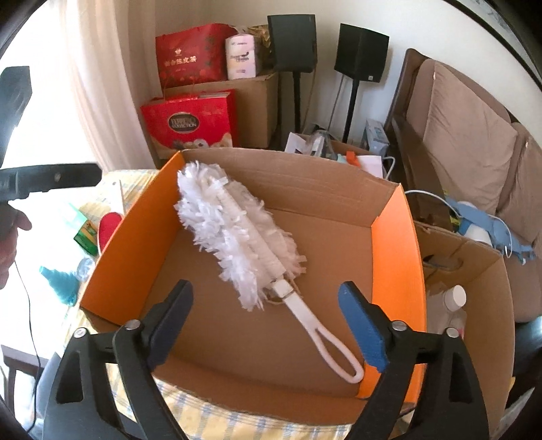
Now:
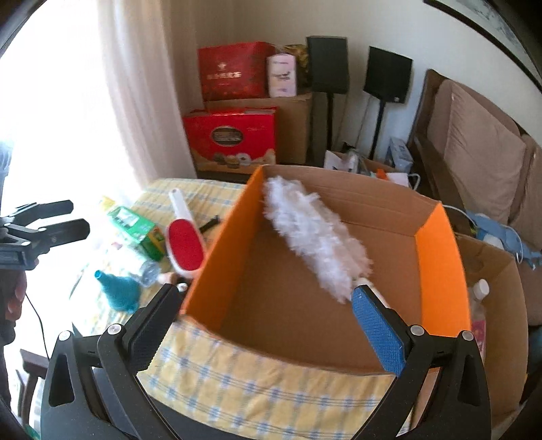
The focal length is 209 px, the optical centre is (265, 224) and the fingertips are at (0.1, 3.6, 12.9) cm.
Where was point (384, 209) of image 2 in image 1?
[326, 194]
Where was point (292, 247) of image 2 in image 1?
[195, 241]
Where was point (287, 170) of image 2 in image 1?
[207, 153]
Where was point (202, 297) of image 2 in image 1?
[100, 292]
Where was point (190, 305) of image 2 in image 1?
[85, 299]
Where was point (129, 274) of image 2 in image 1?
[70, 269]
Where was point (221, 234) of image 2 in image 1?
[120, 226]
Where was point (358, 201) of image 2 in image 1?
[291, 185]
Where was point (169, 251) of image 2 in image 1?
[99, 245]
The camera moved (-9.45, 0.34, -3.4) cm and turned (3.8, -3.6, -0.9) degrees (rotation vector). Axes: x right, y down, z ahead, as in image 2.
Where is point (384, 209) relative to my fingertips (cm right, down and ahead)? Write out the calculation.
Same point in image 1: (326, 194)
Lens distortion: too large to triangulate
Estimated depth ≈ 30.1 cm
Right of the camera ≈ 19.5 cm
Down from the camera ≈ -2.5 cm
Offset = (right, down, depth) − fingertips = (19.5, -2.5, 30.1) − (0.1, 3.6, 12.9) = (19.4, -6.1, 17.2) cm
Between the fingers? no
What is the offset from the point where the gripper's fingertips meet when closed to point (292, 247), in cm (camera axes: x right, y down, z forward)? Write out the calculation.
Same point in image 1: (195, 241)
Lens distortion: small
Corrected for the turn = (195, 241) rotated by (-3.8, 3.6, 0.9) degrees = (209, 254)
Parallax in x = 209 − 292 = -83 px
Pixels from centre = 209 − 265 = -56 px
Depth = (focal length × move right − pixels from centre × move ahead) ÷ parallax = (209 × (-9.45) − (-56) × (-3.4)) ÷ (-83) = (-1975.05 − 190.4) ÷ (-83) = -2165.45 ÷ (-83) = 26.1 cm
Right of the camera = (x − centre x) × depth ÷ focal length = (292 − 265) × 26.1 ÷ 209 = 3.4 cm
Down from the camera = (y − centre y) × depth ÷ focal length = (247 − 224) × 26.1 ÷ 209 = 2.9 cm
Offset = (right, down, depth) − fingertips = (3.4, 2.9, 26.1) − (0.1, 3.6, 12.9) = (3.3, -0.7, 13.2) cm
Between the fingers? no
